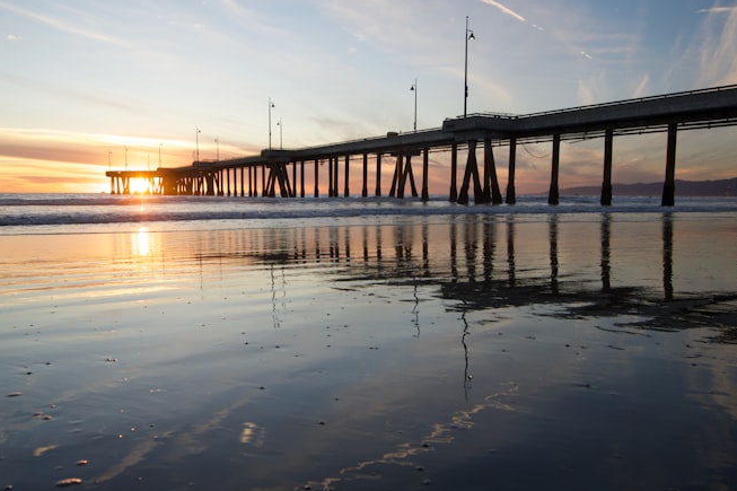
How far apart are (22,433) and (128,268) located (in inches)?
309

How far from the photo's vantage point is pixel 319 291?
7.90 metres

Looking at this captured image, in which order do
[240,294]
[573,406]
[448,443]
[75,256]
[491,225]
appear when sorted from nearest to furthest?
[448,443] < [573,406] < [240,294] < [75,256] < [491,225]

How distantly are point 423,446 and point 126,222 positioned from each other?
81.3 feet

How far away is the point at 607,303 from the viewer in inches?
272

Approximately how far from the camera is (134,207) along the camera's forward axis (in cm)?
4126

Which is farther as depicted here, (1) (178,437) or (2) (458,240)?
(2) (458,240)

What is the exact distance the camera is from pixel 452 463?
2.71 metres

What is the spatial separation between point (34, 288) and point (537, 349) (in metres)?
7.51

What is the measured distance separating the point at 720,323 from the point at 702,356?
1501mm

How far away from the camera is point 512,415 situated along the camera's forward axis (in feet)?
10.9

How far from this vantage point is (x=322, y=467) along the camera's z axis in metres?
2.69

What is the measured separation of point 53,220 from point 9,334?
73.4ft

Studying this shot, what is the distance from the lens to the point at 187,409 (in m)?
3.49

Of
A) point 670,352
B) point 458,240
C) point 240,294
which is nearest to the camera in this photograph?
point 670,352

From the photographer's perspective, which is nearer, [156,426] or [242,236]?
[156,426]

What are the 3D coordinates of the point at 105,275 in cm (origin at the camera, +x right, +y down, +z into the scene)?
(-467, 55, 951)

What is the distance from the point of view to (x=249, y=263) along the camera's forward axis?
11.1 m

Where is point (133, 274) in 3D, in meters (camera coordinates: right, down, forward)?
(-4.23, 0.53, 9.64)

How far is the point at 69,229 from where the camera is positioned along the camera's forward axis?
21.4 meters

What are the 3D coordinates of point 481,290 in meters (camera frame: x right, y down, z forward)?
(1.67, 0.67, 7.91)

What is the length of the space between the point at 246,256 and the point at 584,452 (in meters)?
10.3
